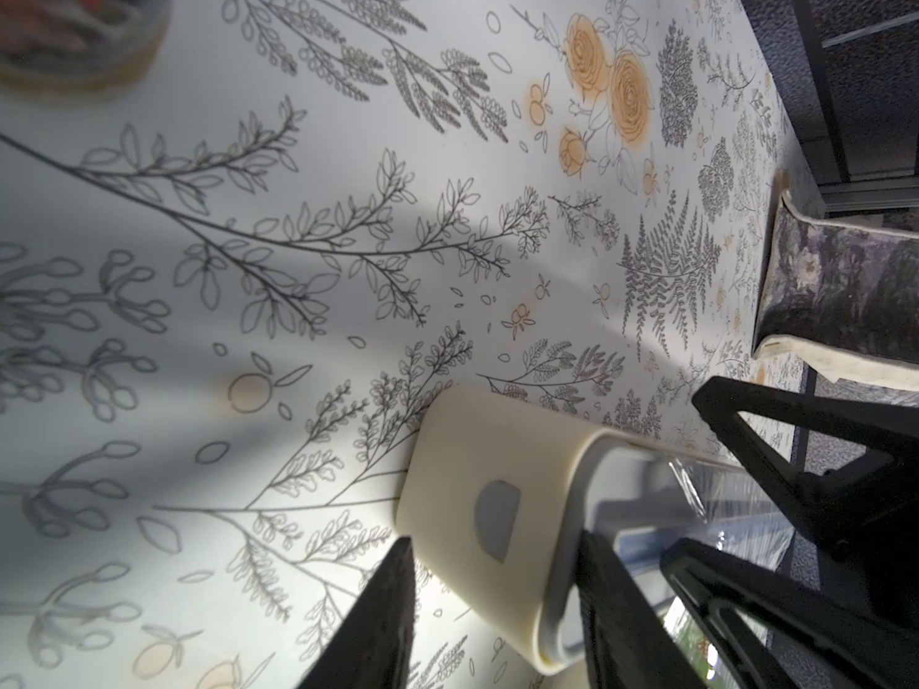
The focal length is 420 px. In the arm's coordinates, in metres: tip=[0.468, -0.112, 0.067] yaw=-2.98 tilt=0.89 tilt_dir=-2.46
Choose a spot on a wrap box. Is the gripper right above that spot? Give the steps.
Wrap box: pixel (485, 462)
Spot straight below the gripper: (382, 486)
Offset right in the image ≈ 0.011 m
Offset up in the image ≈ 0.012 m
Image right, in the arm's axes = (cos(yaw), sin(yaw)) = (cos(-2.98), sin(-2.98)) = (-0.987, -0.161)
Image up, in the arm's axes = (-sin(yaw), cos(yaw)) = (0.161, -0.987)
Move = offset right × image right + offset up × image up = 0.011 × (-0.987, -0.161) + 0.012 × (0.161, -0.987) = (-0.009, -0.014) m
New position = tip + move = (0.468, -0.112) + (-0.009, -0.014) = (0.459, -0.126) m
Length of the move = √((-0.009)² + (-0.014)²) = 0.017 m
Lined up (within 0.02 m)? 0.017 < 0.02, so yes
